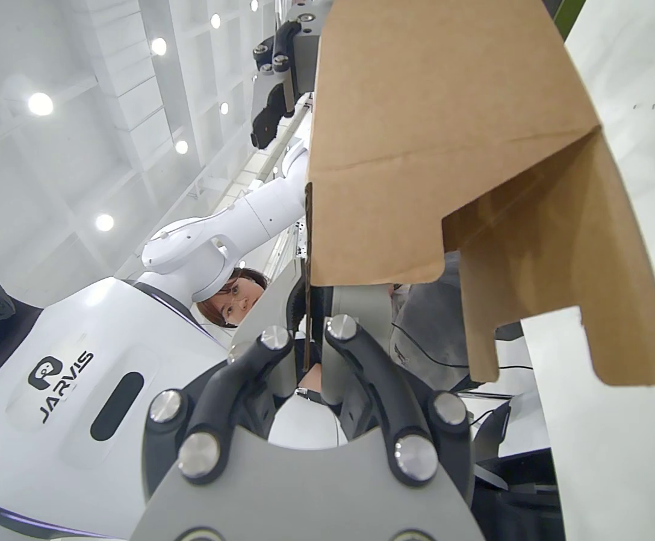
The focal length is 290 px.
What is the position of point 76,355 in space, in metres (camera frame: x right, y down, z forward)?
(-0.262, 0.089, 0.287)

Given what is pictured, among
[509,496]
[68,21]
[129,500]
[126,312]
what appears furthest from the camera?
[68,21]

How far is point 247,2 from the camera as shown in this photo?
13.837 ft

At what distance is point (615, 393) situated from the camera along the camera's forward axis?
0.226m

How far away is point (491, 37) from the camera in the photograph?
8.9 cm

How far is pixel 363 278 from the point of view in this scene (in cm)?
9.0

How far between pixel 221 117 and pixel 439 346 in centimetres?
535.5

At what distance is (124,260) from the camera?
4.209 meters

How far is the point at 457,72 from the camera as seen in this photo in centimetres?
8.8

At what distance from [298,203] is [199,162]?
498.4 centimetres

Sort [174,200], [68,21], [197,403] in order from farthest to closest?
[174,200] > [68,21] > [197,403]

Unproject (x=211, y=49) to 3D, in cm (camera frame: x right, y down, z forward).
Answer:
(-177.2, -335.8, 400.2)

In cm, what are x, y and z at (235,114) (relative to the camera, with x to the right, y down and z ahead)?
(-168.1, -286.3, 500.2)

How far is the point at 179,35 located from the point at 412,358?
4.866 meters

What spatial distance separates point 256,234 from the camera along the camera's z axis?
1.635ft

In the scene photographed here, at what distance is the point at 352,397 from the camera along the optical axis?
0.086m

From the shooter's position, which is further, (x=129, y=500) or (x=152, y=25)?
(x=152, y=25)

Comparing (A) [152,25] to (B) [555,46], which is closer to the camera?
(B) [555,46]

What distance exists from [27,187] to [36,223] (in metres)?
0.423

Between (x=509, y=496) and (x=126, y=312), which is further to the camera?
(x=509, y=496)

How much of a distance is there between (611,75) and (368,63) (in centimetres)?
34.0

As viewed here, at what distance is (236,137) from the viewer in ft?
17.142

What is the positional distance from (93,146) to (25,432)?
4.429 meters
